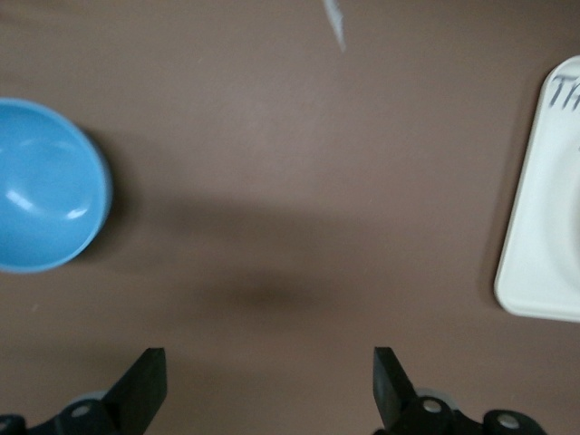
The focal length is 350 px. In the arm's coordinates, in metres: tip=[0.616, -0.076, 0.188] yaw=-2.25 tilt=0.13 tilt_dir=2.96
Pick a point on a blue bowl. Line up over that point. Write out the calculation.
Blue bowl: pixel (41, 185)
Spot straight below the gripper: (270, 245)
Offset right in the picture ≈ -0.206 m
Offset up in the picture ≈ 0.066 m
Picture right, in the arm's axes = (cos(yaw), sin(yaw)) = (cos(-2.25), sin(-2.25)) = (-0.628, -0.778)
Picture up, in the arm's axes = (-sin(yaw), cos(yaw)) = (0.778, -0.628)
Move = offset right · picture right + offset up · picture up = -0.206 · (-0.628, -0.778) + 0.066 · (0.778, -0.628) = (0.181, 0.119) m
Goal = tip + move = (0.616, -0.076) + (0.181, 0.119) = (0.797, 0.043) m
Distance to move = √(0.181² + 0.119²) = 0.217 m
Lined up before moving (within 0.02 m)? 0.217 ≥ 0.02, so no
